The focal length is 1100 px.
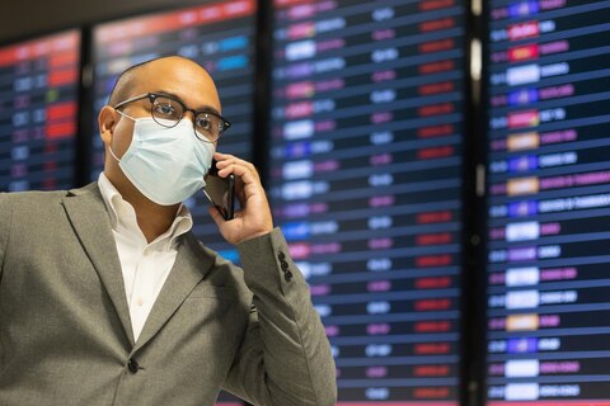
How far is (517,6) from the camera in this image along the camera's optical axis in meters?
3.84

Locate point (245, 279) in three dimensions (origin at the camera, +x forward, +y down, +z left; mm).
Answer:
(2384, 167, 128)

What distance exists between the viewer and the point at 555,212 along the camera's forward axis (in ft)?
11.9

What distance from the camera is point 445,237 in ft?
12.6

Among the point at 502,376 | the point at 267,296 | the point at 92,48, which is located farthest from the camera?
the point at 92,48

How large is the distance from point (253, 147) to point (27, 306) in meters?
2.17

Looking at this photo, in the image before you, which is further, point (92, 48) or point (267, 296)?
point (92, 48)

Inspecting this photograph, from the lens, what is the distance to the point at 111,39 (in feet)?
15.7

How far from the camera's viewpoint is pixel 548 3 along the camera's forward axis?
3791 millimetres

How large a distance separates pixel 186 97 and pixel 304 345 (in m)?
0.62

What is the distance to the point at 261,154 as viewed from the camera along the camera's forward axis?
14.1 feet

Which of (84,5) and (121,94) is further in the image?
(84,5)

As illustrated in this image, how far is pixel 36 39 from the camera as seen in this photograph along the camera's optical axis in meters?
4.97

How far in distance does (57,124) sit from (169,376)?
2.75 metres

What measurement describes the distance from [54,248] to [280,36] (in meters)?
2.25

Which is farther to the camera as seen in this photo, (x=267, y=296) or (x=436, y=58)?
(x=436, y=58)

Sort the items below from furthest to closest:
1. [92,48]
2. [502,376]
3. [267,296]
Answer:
[92,48] → [502,376] → [267,296]

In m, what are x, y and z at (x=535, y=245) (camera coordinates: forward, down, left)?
(3.63, 0.14, -0.76)

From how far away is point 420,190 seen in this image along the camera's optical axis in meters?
3.93

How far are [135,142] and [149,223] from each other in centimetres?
19

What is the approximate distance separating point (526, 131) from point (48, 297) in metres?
2.02

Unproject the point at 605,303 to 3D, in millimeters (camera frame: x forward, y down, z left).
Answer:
(3463, 315, -937)

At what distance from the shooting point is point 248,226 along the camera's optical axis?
2425mm
